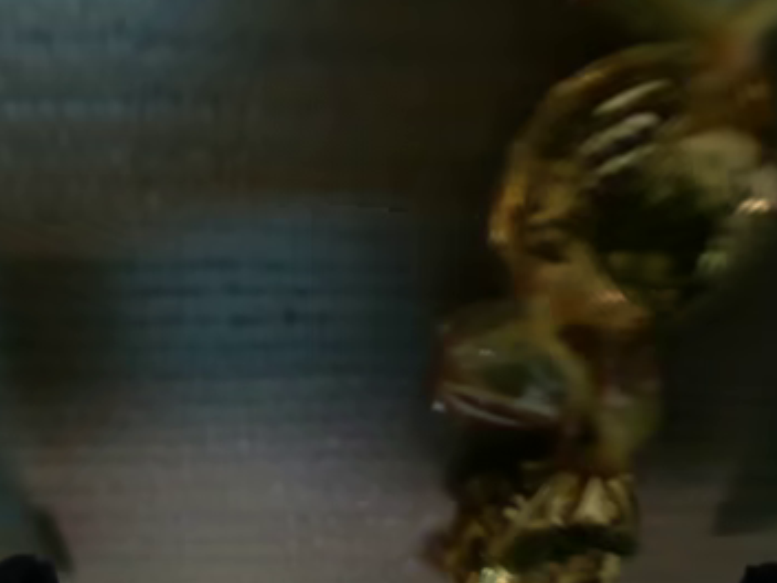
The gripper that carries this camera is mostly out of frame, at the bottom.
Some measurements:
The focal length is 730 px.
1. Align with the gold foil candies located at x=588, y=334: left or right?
The answer is right.
